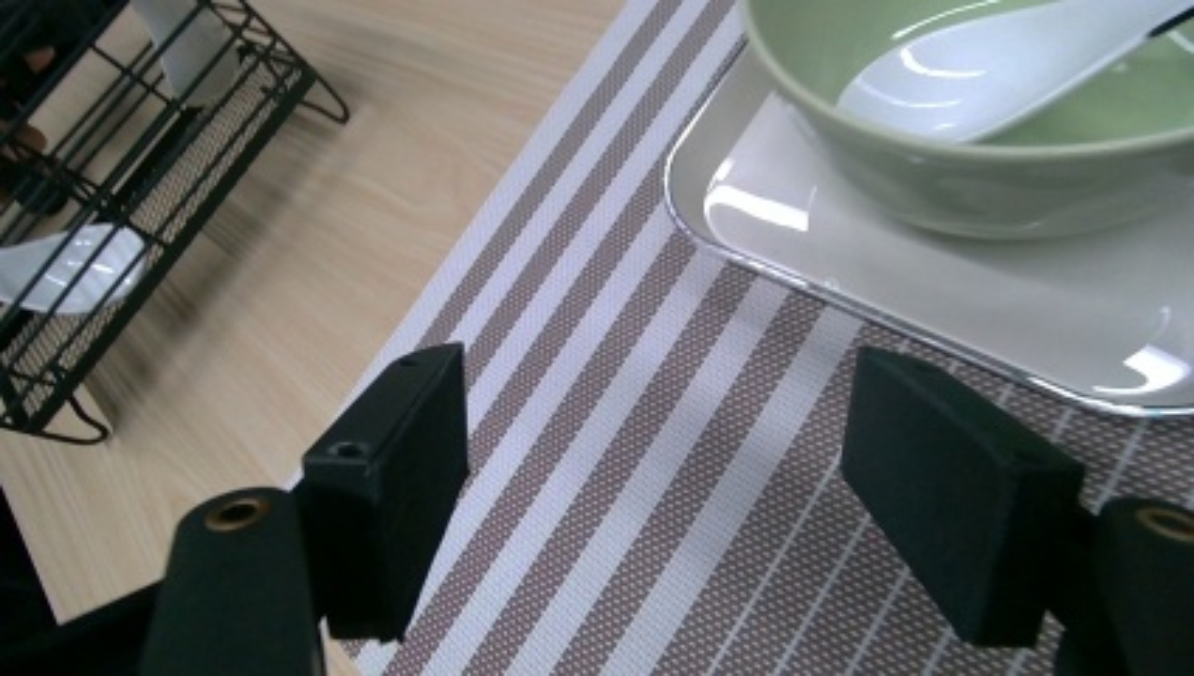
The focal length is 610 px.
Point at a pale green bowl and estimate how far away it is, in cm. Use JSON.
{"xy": [1088, 170], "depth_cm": 10.4}
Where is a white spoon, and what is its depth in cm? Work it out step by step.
Pixel: (102, 274)
Opposite edges: (71, 235), (71, 311)
Span in pixels = 311 − 235 = 76 px
Real span ≈ 3.2 cm
Depth = focal length × real span / span in pixels = 610 × 3.2 / 76 = 25.7 cm
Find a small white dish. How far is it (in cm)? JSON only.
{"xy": [1063, 311], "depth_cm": 14.8}
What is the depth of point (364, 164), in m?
0.291
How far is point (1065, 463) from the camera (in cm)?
6.4
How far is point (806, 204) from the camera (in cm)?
18.6
